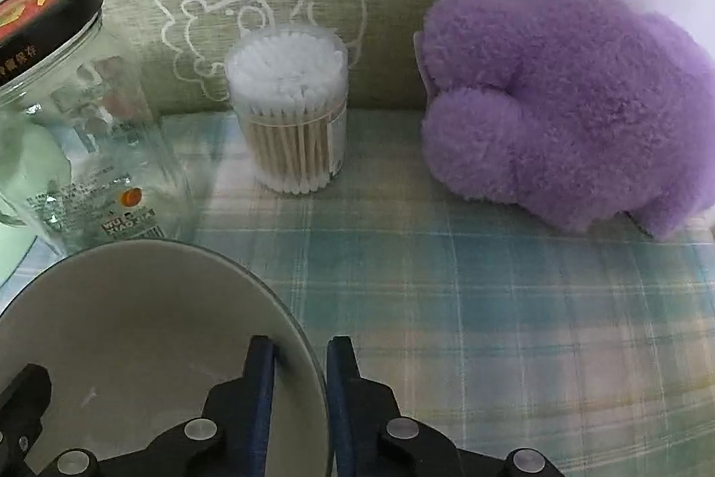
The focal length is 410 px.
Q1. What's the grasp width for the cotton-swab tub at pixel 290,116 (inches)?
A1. 2in or so.

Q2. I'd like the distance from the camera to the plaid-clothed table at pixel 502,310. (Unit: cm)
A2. It's roughly 18cm from the lens.

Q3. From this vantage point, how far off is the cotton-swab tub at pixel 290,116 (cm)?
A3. Maybe 17cm.

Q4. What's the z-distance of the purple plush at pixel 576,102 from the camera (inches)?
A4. It's 6in away.

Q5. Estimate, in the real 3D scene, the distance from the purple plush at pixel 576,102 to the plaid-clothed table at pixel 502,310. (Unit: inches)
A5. They're about 4in apart.

